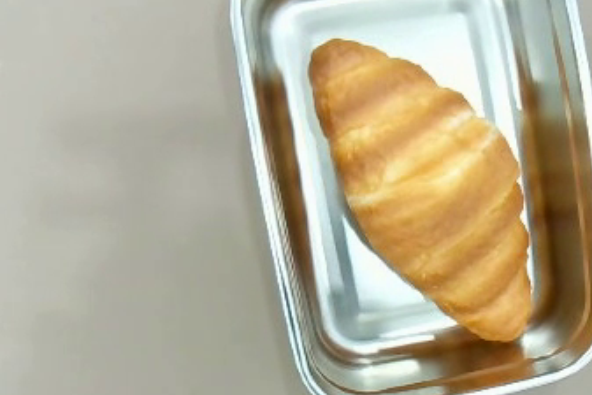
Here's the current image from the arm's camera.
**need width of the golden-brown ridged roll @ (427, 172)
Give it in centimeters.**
7.0

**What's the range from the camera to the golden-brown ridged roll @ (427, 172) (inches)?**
9.8

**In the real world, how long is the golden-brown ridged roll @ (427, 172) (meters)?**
0.144

